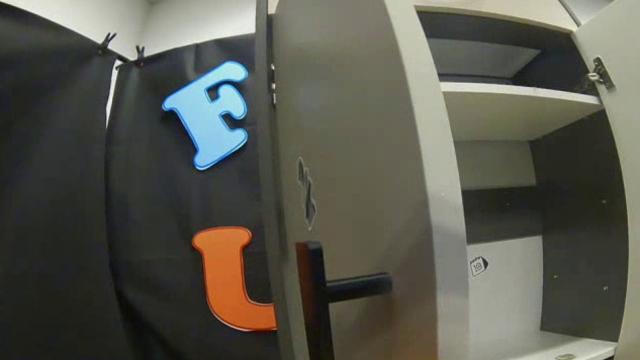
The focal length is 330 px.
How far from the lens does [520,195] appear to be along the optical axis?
1.933 feet

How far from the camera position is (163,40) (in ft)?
3.91

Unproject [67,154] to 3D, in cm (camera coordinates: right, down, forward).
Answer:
(-62.3, -11.2, 62.5)

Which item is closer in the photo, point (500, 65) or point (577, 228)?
point (577, 228)

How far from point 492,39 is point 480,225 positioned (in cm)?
40.9

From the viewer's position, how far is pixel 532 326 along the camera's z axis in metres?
0.53

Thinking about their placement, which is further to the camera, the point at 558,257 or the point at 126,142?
the point at 126,142

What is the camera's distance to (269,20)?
38.3 cm

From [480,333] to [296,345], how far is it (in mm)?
477

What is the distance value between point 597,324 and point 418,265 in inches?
21.41

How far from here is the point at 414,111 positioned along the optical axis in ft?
0.40

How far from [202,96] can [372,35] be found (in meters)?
0.84

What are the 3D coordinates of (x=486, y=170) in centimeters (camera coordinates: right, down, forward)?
(34.1, -3.5, 60.7)

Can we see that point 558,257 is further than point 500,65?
No

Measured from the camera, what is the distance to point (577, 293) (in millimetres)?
424

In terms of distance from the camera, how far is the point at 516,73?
1.940 feet

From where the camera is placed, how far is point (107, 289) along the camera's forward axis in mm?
651

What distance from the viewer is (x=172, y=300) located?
0.74 meters

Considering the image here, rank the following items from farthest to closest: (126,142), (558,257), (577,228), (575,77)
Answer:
(126,142) → (558,257) → (577,228) → (575,77)

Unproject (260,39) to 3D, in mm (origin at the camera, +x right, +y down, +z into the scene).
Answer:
(-75, -204, 371)

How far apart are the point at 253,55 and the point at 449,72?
0.58 metres

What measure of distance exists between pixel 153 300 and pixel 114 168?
440 millimetres

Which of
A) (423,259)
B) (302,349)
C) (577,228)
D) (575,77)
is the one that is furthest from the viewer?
(577,228)
